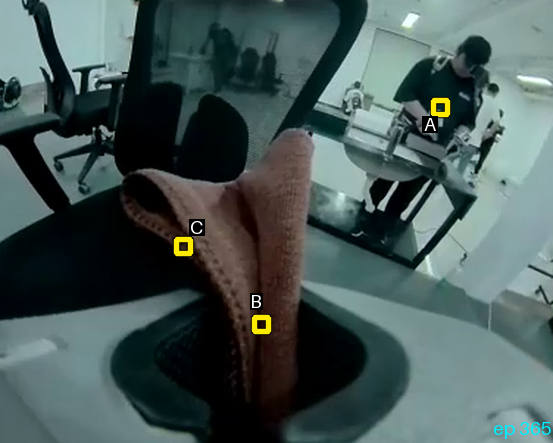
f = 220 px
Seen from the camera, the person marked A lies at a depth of 104 cm.
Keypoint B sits 9 cm from the camera.
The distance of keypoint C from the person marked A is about 154 cm.
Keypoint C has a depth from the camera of 9 cm.
